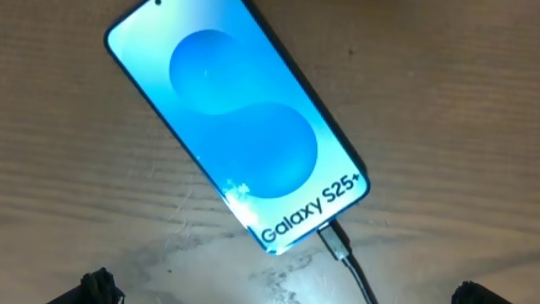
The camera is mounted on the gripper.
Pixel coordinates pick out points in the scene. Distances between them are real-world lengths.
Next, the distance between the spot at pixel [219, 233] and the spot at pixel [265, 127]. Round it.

approx. 7 centimeters

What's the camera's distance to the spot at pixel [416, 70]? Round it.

approx. 23 centimeters

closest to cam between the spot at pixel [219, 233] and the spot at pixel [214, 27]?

the spot at pixel [214, 27]

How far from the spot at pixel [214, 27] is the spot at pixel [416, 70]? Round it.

approx. 11 centimeters

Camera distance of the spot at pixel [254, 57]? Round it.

approx. 22 centimeters

